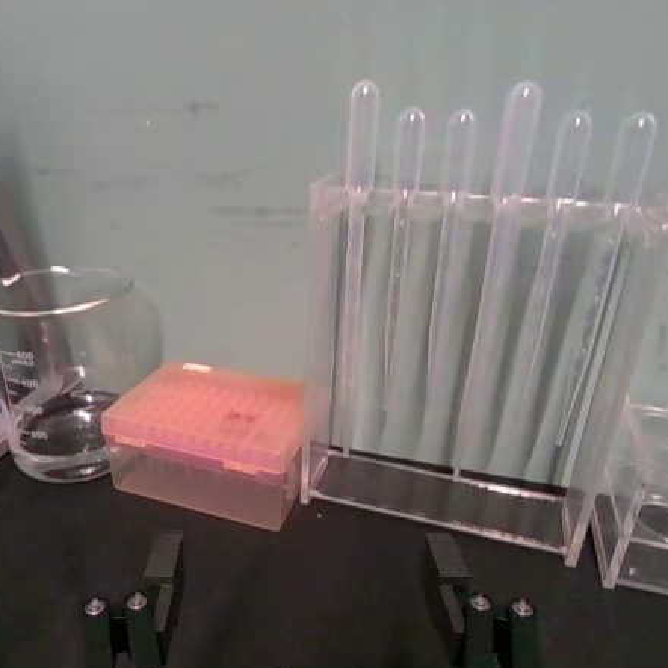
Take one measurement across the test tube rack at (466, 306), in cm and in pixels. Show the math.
Physical size ≈ 23.9 cm
Edge pixels: (418, 521), (520, 84)
Size in pixels = √((520 - 418)² + (521 - 84)²) = 449 px
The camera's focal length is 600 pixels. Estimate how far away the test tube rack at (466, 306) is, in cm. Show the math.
Distance from the camera = focal length × physical size / size in pixels = 600 × 23.9 / 449 = 31.9 cm
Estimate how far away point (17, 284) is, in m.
0.391
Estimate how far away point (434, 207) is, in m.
0.302
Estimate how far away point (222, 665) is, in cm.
25.9
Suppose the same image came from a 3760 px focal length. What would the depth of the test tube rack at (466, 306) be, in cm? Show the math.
Distance from the camera = focal length × physical size / size in pixels = 3760 × 23.9 / 449 = 200.1 cm
